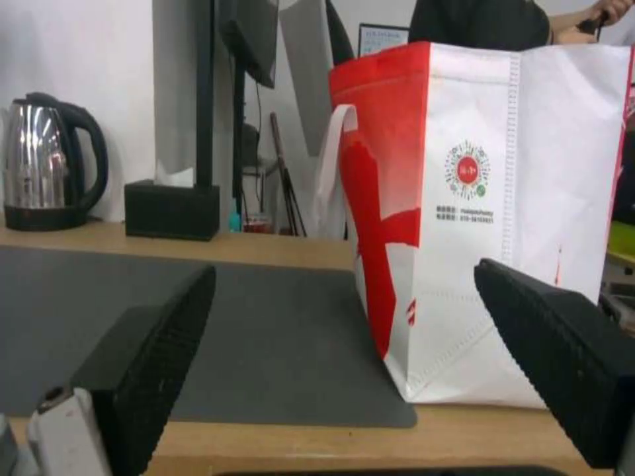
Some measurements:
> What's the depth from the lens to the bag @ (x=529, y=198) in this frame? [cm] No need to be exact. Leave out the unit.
32
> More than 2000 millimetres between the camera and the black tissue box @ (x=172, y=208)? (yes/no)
no
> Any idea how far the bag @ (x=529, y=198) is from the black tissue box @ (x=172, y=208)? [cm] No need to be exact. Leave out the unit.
73
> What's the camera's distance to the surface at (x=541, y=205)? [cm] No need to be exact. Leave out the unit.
32
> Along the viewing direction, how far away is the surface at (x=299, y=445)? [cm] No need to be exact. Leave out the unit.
29
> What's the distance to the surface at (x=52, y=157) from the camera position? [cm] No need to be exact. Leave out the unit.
74
